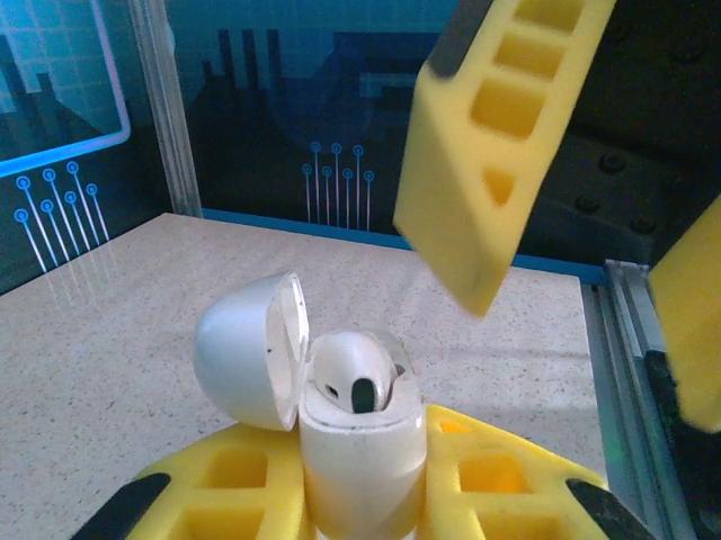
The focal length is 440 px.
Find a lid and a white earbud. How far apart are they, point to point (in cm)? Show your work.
Lid: pixel (251, 336), depth ≈ 6.4 cm
White earbud: pixel (354, 368), depth ≈ 6.8 cm
Offset in the image plane ≈ 1.6 cm
Depth offset = 6.8 − 6.4 = 0.4 cm
Straight-line distance = √(offset in the image plane² + depth offset²) = √(1.6² + 0.4²) = 1.6 cm
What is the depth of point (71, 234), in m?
0.643
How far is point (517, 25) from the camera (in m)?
0.074
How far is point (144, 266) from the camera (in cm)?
62.9
